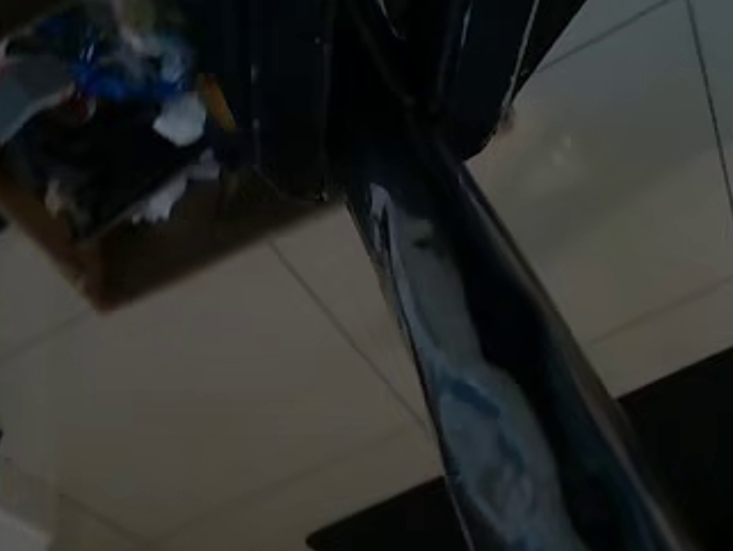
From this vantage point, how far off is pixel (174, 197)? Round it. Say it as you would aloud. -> twenty-eight inches
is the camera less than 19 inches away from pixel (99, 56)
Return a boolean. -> false
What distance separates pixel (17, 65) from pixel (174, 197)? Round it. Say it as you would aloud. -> seven inches
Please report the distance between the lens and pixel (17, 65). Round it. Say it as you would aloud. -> twenty-three inches
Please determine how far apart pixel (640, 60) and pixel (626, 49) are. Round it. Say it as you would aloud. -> one inch
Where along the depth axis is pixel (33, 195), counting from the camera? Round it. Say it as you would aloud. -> twenty-six inches
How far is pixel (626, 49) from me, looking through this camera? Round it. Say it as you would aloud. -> thirty-six inches
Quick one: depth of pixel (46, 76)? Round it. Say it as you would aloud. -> twenty-three inches
